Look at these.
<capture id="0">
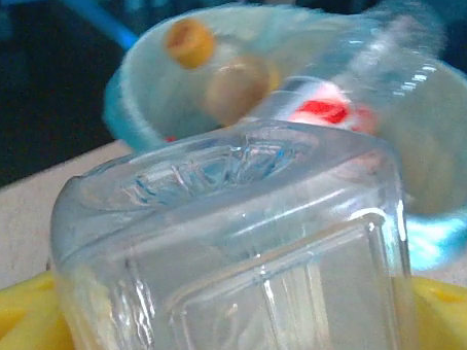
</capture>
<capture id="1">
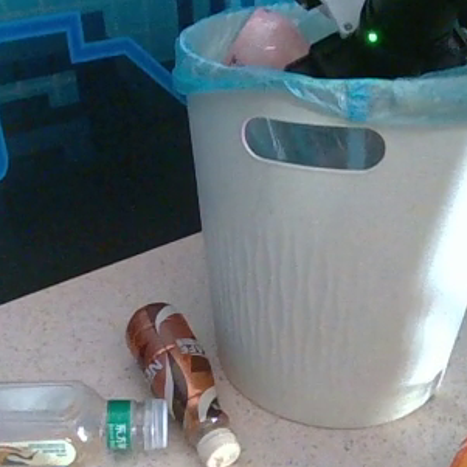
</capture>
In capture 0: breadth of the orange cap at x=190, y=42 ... 3.3 centimeters
